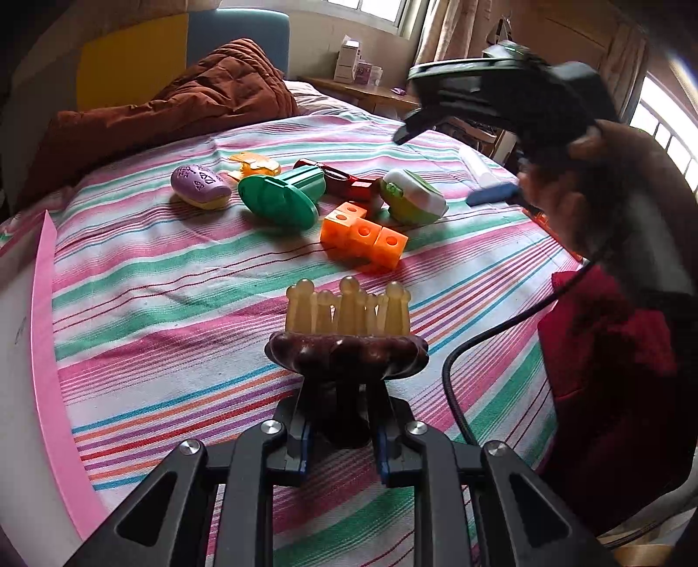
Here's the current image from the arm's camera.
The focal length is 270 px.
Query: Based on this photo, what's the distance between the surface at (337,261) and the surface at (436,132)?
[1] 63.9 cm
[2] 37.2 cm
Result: [1] 63.9 cm
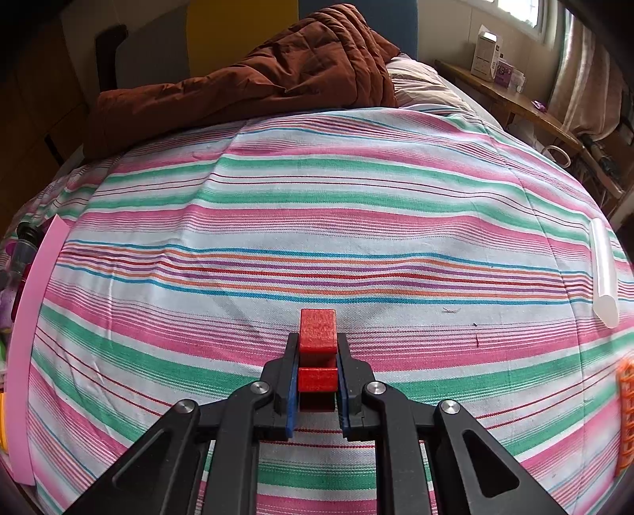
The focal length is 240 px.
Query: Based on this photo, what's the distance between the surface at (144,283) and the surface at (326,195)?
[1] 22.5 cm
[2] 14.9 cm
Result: [2] 14.9 cm
